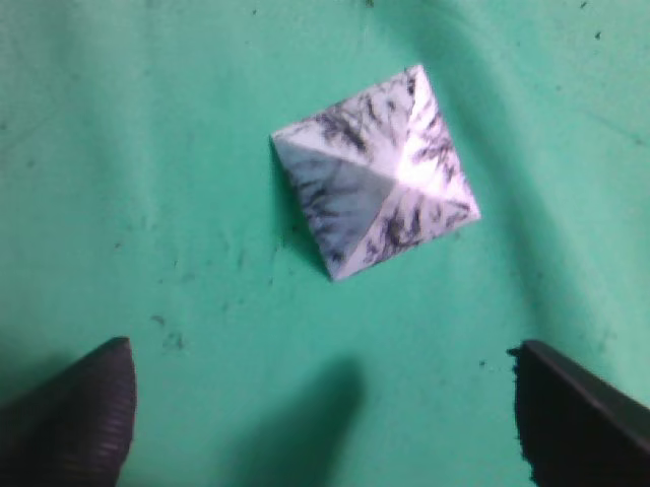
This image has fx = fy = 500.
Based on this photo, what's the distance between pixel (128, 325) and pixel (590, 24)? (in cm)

22

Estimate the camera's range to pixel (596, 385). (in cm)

10

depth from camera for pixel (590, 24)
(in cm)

20

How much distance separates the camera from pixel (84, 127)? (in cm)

20

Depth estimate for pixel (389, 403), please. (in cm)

20

